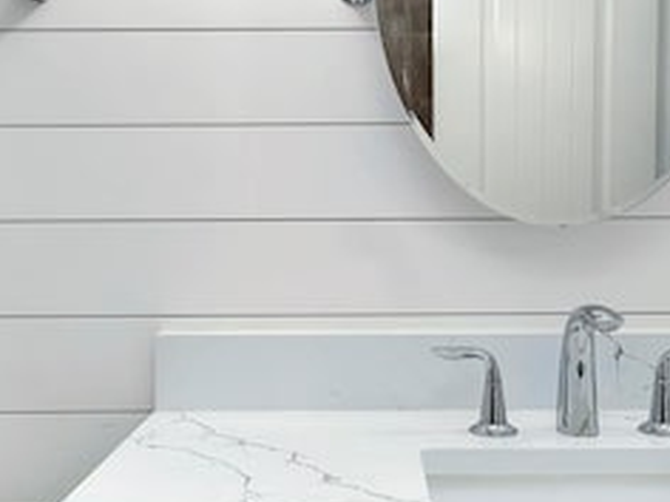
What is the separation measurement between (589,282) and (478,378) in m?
0.19

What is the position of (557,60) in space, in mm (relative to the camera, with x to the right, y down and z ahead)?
(283, -241, 1237)

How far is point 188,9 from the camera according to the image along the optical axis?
1.29 metres

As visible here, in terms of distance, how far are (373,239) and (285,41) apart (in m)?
0.28

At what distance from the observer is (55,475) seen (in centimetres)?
132

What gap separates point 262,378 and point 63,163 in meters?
0.38

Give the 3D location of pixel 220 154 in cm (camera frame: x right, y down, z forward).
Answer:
(-15, -13, 129)

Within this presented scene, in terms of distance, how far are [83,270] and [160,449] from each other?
0.32 metres

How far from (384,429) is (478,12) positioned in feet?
1.76

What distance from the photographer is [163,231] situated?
1295mm

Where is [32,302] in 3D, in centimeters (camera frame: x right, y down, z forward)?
(-39, 7, 131)

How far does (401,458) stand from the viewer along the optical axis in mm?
1058

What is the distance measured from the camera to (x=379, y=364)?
1254mm

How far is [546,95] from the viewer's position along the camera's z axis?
4.08ft

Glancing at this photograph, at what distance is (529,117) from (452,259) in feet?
0.68

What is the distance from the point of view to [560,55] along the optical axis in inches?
48.7

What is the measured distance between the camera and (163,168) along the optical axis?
1.29 meters

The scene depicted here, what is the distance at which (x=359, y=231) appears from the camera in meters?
1.28
